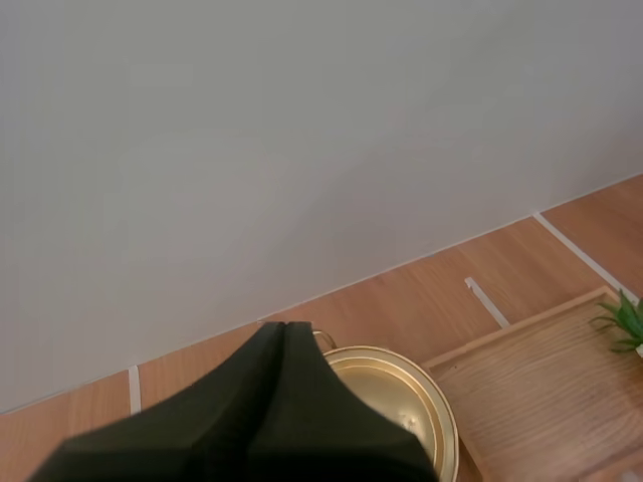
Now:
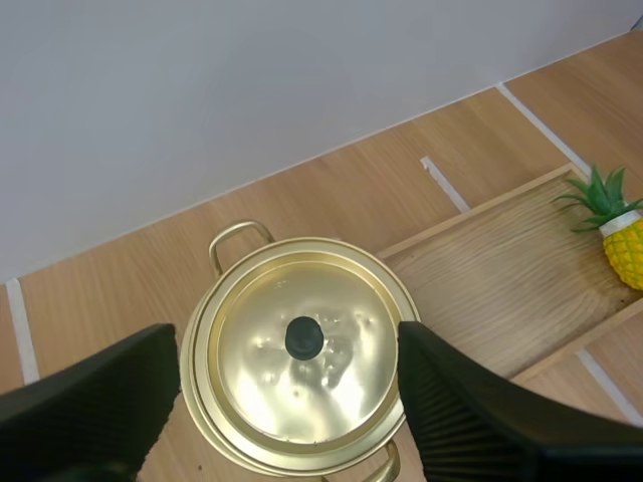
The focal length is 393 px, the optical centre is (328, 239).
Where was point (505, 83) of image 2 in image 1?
[542, 213]
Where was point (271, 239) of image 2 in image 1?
[334, 346]
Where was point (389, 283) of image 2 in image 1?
[430, 389]
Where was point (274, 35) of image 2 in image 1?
[343, 195]
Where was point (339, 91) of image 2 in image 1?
[392, 227]
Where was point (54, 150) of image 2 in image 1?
[185, 273]
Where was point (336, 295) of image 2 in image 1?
[385, 397]
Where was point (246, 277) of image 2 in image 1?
hidden
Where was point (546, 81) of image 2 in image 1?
[581, 211]
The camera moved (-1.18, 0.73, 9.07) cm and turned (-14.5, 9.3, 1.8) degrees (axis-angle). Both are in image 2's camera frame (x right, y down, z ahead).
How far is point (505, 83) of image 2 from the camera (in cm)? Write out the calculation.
Same point in image 1: (542, 213)
Lens distortion: small
Without the rotation = (542, 213) rotated by (14.5, -9.3, -1.8) degrees = (471, 109)
Parallax in x = 471 - 505 = -34 px
Pixels from centre = 471 - 328 = 143 px
Depth = (focal length * move right - pixels from centre * move ahead) / parallax = (393 * (-1.18) - 143 * 9.07) / (-34) = (-463.74 - 1297.01) / (-34) = -1760.75 / (-34) = 51.8 cm
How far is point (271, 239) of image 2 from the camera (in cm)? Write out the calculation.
Same point in image 1: (334, 346)
Lens distortion: small
Without the rotation = (334, 346) rotated by (14.5, -9.3, -1.8) degrees = (272, 245)
Parallax in y = 245 - 239 = 6 px, too small to triangulate
Estimated depth: about 33.3 cm
